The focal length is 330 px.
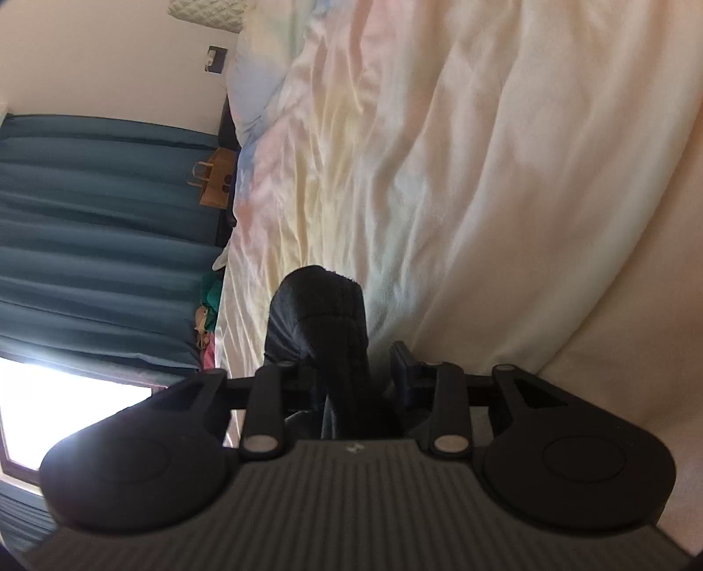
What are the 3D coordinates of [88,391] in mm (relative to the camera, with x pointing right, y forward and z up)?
(-1619, 1373, -701)

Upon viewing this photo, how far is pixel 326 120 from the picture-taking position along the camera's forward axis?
299 millimetres

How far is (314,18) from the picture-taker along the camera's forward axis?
0.352 metres

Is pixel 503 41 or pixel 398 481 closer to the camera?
pixel 398 481

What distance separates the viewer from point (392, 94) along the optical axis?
188 millimetres

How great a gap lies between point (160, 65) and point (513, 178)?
5.395 feet

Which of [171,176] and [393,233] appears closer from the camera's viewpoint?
[393,233]

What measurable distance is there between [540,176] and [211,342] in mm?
1510

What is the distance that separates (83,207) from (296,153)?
68.52 inches

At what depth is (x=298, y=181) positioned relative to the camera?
1.213ft

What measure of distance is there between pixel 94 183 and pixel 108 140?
286 millimetres

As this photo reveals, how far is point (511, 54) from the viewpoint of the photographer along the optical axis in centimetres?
10.8

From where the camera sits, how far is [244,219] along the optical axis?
631mm

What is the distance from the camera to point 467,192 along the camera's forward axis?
13.8cm

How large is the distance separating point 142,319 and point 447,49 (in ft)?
5.857

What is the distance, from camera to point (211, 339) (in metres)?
1.364

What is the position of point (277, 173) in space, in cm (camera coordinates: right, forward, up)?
(-11.8, 45.1, 14.6)

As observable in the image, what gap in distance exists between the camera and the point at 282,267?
1.359 ft

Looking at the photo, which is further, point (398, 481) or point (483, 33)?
point (483, 33)

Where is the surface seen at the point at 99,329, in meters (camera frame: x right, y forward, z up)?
(-1.335, 1.279, -0.282)

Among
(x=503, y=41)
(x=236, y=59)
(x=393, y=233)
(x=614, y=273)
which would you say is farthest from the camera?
(x=236, y=59)

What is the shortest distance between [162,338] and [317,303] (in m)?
1.671

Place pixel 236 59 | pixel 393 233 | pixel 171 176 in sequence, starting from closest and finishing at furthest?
pixel 393 233 → pixel 236 59 → pixel 171 176
